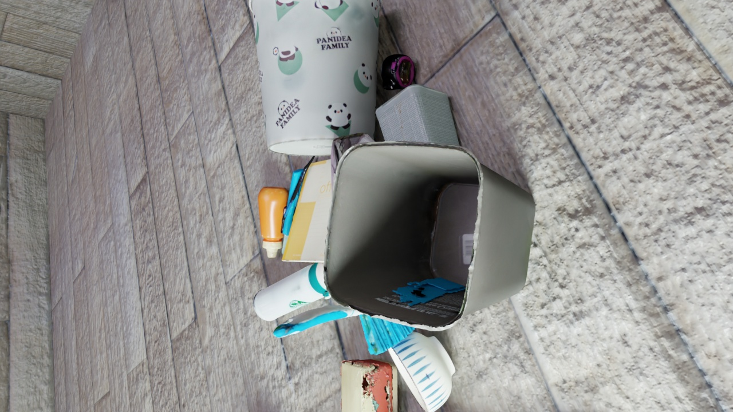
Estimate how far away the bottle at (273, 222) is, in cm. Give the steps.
Opposite edges: (273, 186), (273, 258)
Real size across the view ≈ 15.0 cm
Size in the image = 258 − 186 = 72 px
Focal length ≈ 530 px
Distance = focal length × real size / size in the image = 530 × 15.0 / 72 = 110.4 cm
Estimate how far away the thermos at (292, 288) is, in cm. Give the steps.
Opposite edges: (254, 308), (324, 280)
Real size across the view ≈ 14.5 cm
Size in the image = √((324 − 254)² + (308 − 280)²) = 75 px
Distance = focal length × real size / size in the image = 530 × 14.5 / 75 = 102.5 cm
